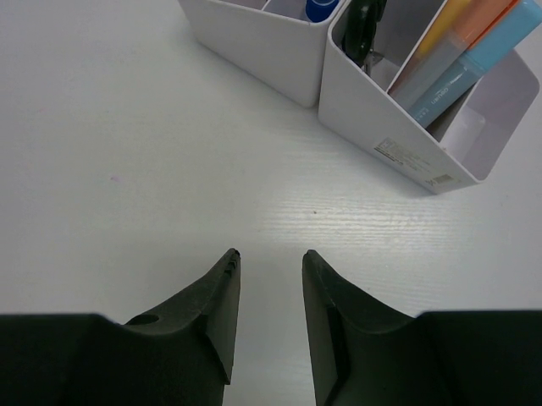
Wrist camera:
### Sideways distance, fingertips to the blue marker at [523, 19]?
5.9 inches right, roughly.

### how far till the fingertips are even with the white organizer at [260, 35]
Around 6.9 inches to go.

### Measured only along the gripper's pointing direction, how far away from the fingertips is the blue marker at [523, 19]?
5.1 inches.

### Q: lateral offset of the white organizer at [260, 35] from the end effector's fingertips.
Should be 0.3 inches left.

